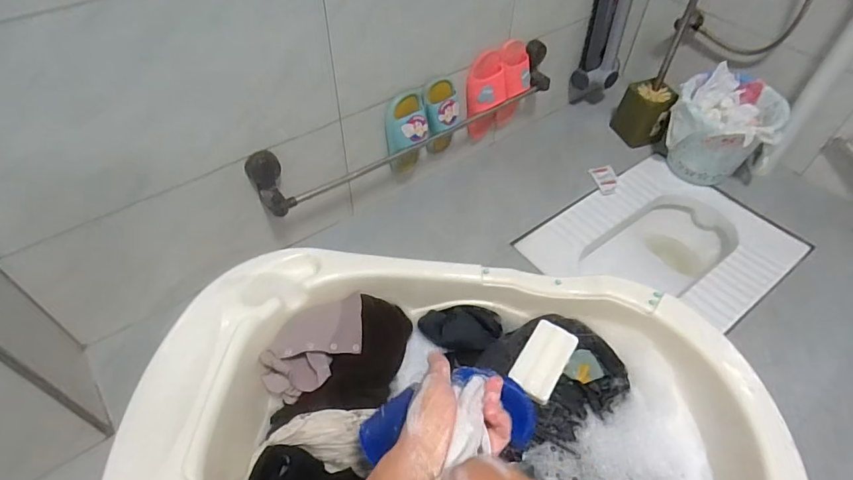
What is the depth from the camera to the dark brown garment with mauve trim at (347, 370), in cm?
74.3
